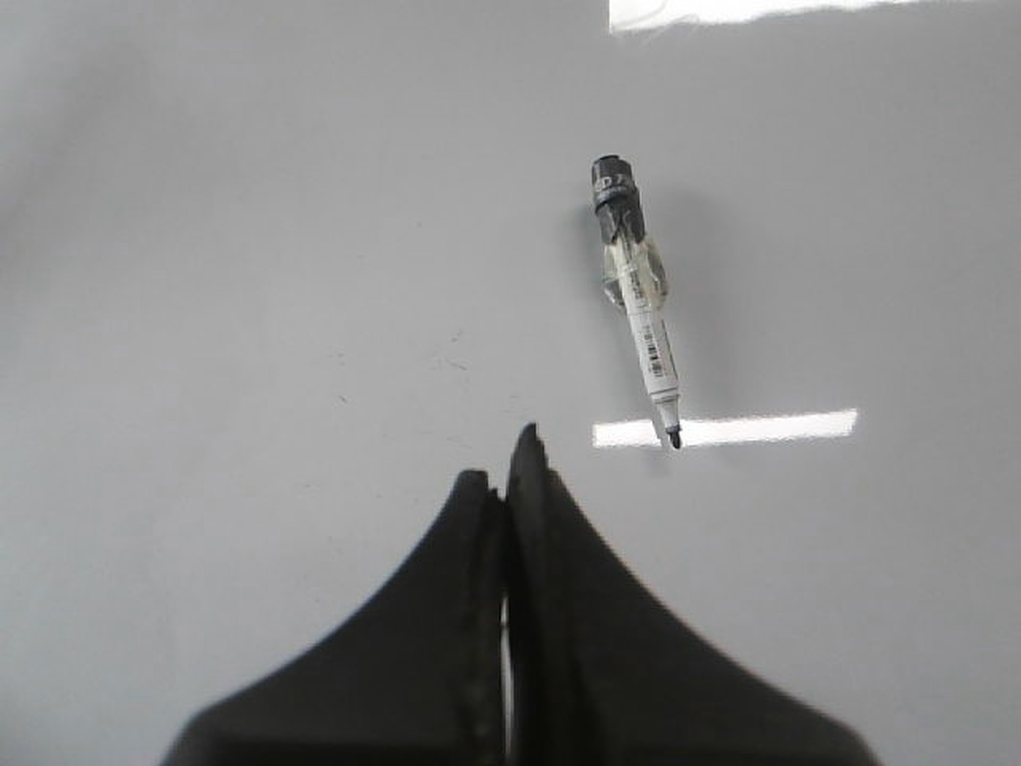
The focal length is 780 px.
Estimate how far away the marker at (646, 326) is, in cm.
35.7
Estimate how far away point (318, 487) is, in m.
0.369
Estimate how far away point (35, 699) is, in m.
0.358
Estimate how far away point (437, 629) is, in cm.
7.5
